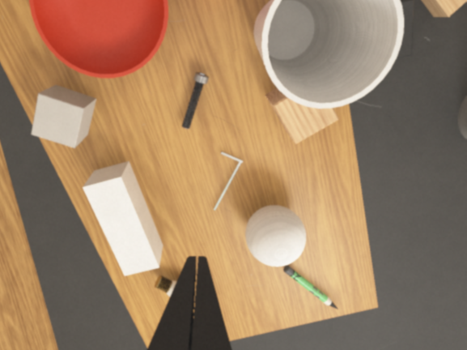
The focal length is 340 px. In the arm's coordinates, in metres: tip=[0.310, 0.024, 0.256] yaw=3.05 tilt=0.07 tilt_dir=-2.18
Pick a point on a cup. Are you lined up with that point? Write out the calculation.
Cup: at (330, 33)
Spot straight below the gripper: (200, 103)
Error right in the image ≈ 0.095 m
Error up in the image ≈ 0.061 m
Image right, in the arm's axes = (cos(yaw), sin(yaw)) = (cos(3.05), sin(3.05)) = (-0.996, 0.091)
Image up, in the arm's axes = (-sin(yaw), cos(yaw)) = (-0.091, -0.996)
Move = error right × image right + error up × image up = 0.095 × (-0.996, 0.091) + 0.061 × (-0.091, -0.996) = (-0.100, -0.052) m
Goal = tip + move = (0.310, 0.024) + (-0.100, -0.052) = (0.210, -0.028) m
Distance to move = √((-0.100)² + (-0.052)²) = 0.113 m
Lined up (within 0.02 m)? 0.113 ≥ 0.02, so no
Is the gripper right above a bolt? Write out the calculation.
Bolt: at (194, 98)
Spot straight below the gripper: (200, 103)
Error right in the image ≈ -0.005 m
Error up in the image ≈ 0.008 m
Image right, in the arm's axes = (cos(yaw), sin(yaw)) = (cos(3.05), sin(3.05)) = (-0.996, 0.091)
Image up, in the arm's axes = (-sin(yaw), cos(yaw)) = (-0.091, -0.996)
Move = error right × image right + error up × image up = -0.005 × (-0.996, 0.091) + 0.008 × (-0.091, -0.996) = (0.004, -0.008) m
Goal = tip + move = (0.310, 0.024) + (0.004, -0.008) = (0.314, 0.016) m
Distance to move = √(0.004² + (-0.008)²) = 0.009 m
Lined up (within 0.02 m)? 0.009 < 0.02, so yes
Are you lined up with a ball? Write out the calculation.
Ball: at (275, 236)
Spot straight below the gripper: (200, 103)
Error right in the image ≈ 0.065 m
Error up in the image ≈ -0.104 m
Image right, in the arm's axes = (cos(yaw), sin(yaw)) = (cos(3.05), sin(3.05)) = (-0.996, 0.091)
Image up, in the arm's axes = (-sin(yaw), cos(yaw)) = (-0.091, -0.996)
Move = error right × image right + error up × image up = 0.065 × (-0.996, 0.091) + (-0.104) × (-0.091, -0.996) = (-0.055, 0.109) m
Goal = tip + move = (0.310, 0.024) + (-0.055, 0.109) = (0.255, 0.133) m
Distance to move = √((-0.055)² + 0.109²) = 0.122 m
Lined up (within 0.02 m)? 0.122 ≥ 0.02, so no
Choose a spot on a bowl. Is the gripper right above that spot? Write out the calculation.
Bowl: at (99, 14)
Spot straight below the gripper: (200, 103)
Error right in the image ≈ -0.080 m
Error up in the image ≈ 0.072 m
Image right, in the arm's axes = (cos(yaw), sin(yaw)) = (cos(3.05), sin(3.05)) = (-0.996, 0.091)
Image up, in the arm's axes = (-sin(yaw), cos(yaw)) = (-0.091, -0.996)
Move = error right × image right + error up × image up = -0.080 × (-0.996, 0.091) + 0.072 × (-0.091, -0.996) = (0.073, -0.079) m
Goal = tip + move = (0.310, 0.024) + (0.073, -0.079) = (0.383, -0.055) m
Distance to move = √(0.073² + (-0.079)²) = 0.108 m
Lined up (within 0.02 m)? 0.108 ≥ 0.02, so no
